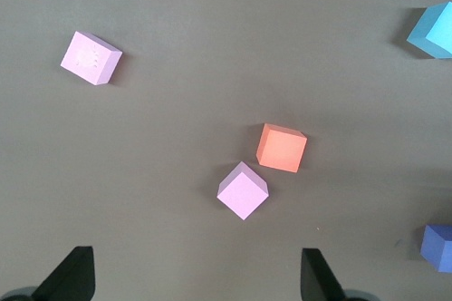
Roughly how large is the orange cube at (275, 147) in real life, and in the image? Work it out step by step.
Actual size ≈ 7.2 cm
Edges: (259, 143), (303, 154)
Size in the image = sqrt((303 - 259)^2 + (154 - 143)^2) = 45 px
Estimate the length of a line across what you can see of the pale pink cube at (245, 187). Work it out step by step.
Actual size ≈ 7.3 cm
Edges: (228, 207), (257, 175)
Size in the image = sqrt((257 - 228)^2 + (207 - 175)^2) = 43 px
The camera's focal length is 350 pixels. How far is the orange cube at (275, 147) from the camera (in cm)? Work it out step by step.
Depth = focal length * actual size / size in the image = 350 * 7.2 / 45 = 56.0 cm
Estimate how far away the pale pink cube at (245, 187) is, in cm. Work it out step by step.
Depth = focal length * actual size / size in the image = 350 * 7.3 / 43 = 59.4 cm
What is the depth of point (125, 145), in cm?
62.7
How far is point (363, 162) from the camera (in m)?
0.622
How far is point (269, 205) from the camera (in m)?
0.643
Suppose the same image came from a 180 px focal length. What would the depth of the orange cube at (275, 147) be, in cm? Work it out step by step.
Depth = focal length * actual size / size in the image = 180 * 7.2 / 45 = 28.8 cm
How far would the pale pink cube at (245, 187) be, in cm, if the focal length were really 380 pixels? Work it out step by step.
Depth = focal length * actual size / size in the image = 380 * 7.3 / 43 = 64.5 cm
